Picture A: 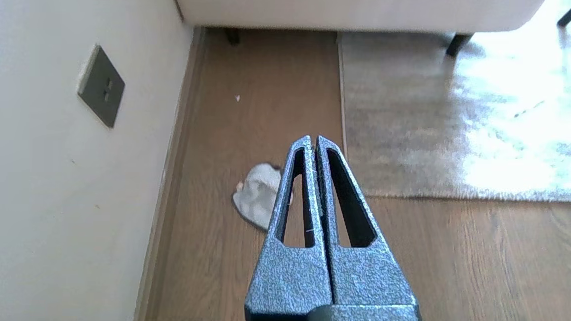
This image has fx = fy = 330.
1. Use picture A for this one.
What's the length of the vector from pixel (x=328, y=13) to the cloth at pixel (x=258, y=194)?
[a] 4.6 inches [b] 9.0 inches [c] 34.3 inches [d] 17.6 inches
[d]
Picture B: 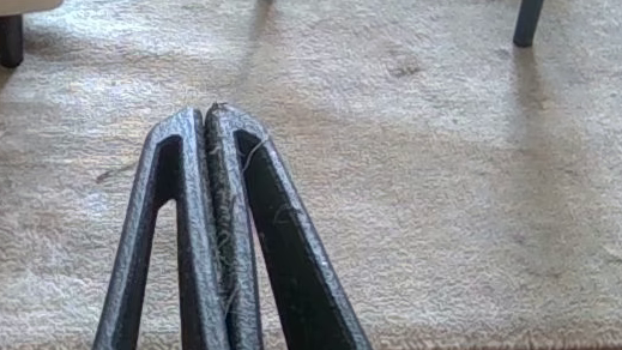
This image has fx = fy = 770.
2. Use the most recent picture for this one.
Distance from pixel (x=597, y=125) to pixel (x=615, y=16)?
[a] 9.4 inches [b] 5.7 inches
[a]
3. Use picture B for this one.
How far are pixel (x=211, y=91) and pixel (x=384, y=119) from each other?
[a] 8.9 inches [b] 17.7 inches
[a]
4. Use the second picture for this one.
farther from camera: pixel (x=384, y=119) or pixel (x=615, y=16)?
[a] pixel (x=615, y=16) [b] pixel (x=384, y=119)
[a]
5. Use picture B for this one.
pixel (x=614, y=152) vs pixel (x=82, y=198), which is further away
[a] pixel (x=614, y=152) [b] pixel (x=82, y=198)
[a]
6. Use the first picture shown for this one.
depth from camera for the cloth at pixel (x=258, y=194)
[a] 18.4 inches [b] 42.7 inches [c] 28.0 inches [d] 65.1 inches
[c]
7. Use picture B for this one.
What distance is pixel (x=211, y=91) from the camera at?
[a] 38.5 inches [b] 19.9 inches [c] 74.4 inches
[a]
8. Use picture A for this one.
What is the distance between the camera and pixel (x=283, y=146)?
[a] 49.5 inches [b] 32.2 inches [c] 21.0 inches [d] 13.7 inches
[b]
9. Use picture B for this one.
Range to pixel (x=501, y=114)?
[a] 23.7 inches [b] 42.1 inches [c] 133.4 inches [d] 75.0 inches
[b]
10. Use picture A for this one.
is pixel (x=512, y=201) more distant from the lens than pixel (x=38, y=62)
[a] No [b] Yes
[b]
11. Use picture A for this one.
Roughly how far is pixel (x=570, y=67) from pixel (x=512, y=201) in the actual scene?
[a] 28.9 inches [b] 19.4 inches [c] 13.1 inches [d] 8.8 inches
[b]
